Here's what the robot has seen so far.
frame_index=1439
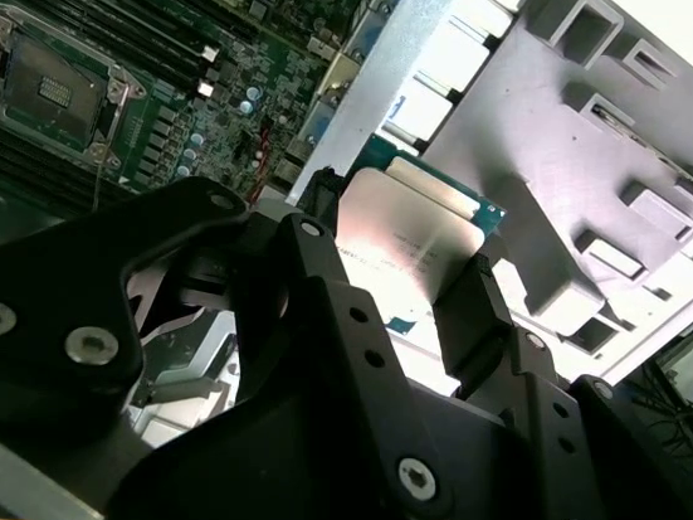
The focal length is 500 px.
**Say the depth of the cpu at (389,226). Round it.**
14 cm.

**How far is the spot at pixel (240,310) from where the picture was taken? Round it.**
11 cm.

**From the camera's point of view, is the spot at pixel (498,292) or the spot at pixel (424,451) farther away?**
The spot at pixel (498,292).

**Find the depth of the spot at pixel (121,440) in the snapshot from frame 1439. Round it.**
7 cm.

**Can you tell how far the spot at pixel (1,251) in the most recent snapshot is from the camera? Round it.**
7 cm.

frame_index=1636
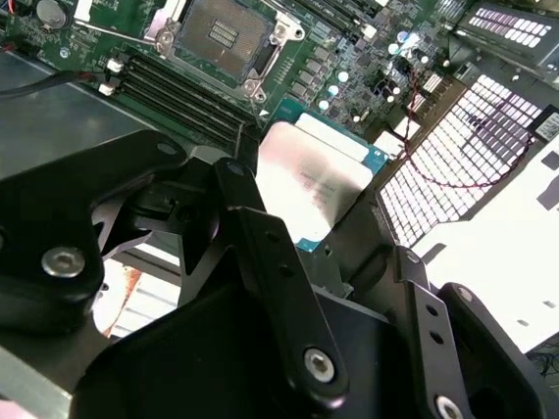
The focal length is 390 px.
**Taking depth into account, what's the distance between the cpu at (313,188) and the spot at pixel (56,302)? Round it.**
10 cm.

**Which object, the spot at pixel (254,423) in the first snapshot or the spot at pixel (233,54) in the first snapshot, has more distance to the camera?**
The spot at pixel (233,54) in the first snapshot.

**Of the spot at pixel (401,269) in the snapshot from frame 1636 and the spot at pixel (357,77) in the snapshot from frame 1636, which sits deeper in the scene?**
The spot at pixel (357,77) in the snapshot from frame 1636.

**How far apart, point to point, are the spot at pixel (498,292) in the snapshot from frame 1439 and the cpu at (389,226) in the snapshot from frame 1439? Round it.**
4 cm.

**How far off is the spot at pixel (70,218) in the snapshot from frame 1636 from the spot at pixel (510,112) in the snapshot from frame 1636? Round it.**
23 cm.

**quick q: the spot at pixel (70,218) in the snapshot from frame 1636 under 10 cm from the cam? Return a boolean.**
True

